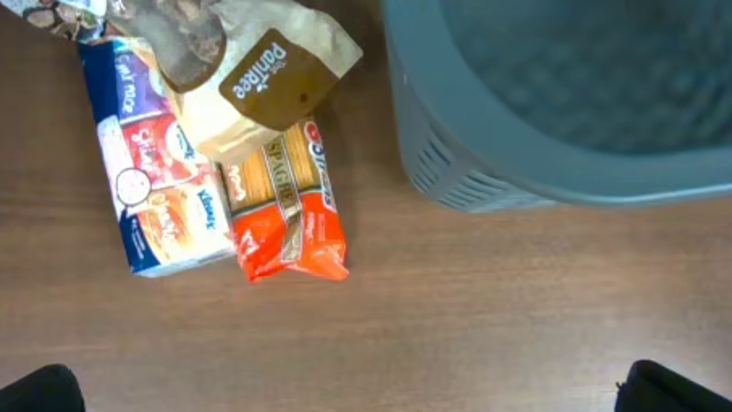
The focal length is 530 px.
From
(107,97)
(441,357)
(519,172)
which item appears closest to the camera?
(519,172)

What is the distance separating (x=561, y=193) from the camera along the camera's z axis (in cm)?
17.4

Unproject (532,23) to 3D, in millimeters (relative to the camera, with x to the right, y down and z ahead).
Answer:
(143, -156, 448)

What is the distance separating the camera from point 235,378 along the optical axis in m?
0.403

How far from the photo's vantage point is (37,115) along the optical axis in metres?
0.433

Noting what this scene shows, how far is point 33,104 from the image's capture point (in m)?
0.434

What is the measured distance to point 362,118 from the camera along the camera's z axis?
451 mm

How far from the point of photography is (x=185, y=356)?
40.4 cm

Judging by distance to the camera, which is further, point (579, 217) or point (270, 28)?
point (579, 217)

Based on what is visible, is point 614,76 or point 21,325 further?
point 614,76

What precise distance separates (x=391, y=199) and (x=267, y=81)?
13.8cm

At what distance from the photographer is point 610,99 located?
441 mm

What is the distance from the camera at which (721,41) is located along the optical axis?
45.9cm

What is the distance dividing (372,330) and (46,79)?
343mm

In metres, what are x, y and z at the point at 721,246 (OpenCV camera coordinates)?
(0.309, 0.035, 0.451)

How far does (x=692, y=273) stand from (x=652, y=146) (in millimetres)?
116

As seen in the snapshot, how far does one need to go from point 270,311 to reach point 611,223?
0.296m

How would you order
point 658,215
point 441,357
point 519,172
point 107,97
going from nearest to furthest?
point 519,172 < point 107,97 < point 441,357 < point 658,215

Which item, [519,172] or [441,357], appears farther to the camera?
[441,357]

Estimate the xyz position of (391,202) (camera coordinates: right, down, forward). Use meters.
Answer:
(0.022, -0.003, 0.439)

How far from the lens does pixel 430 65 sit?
0.180 meters

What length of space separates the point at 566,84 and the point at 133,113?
344 millimetres

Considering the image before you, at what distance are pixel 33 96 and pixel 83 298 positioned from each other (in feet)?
0.576
